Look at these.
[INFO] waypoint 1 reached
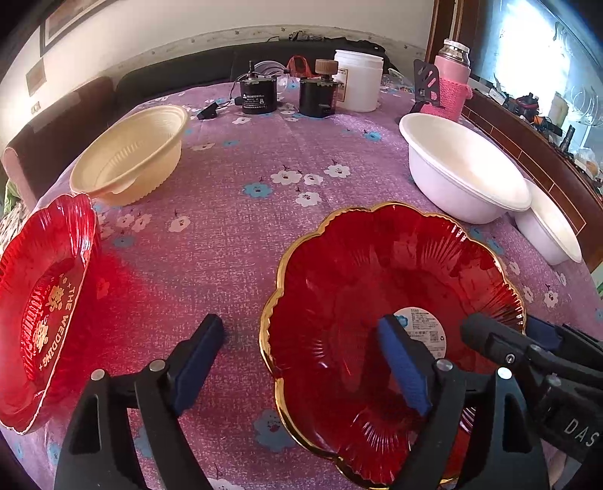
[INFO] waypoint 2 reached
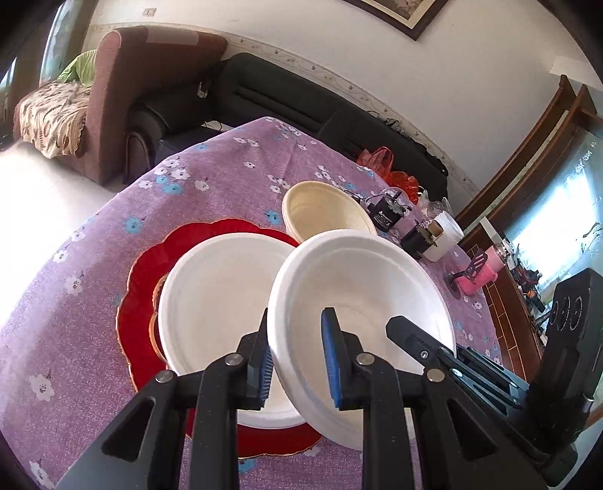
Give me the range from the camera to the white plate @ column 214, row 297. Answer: 15.3 cm
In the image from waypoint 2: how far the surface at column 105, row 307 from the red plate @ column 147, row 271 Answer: 5.5 cm
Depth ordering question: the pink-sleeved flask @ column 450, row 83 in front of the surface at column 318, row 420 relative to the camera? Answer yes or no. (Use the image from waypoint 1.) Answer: no
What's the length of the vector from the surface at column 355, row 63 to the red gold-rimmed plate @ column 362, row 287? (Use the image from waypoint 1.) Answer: 34.2 cm
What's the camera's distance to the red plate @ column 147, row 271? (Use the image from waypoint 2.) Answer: 14.7 cm
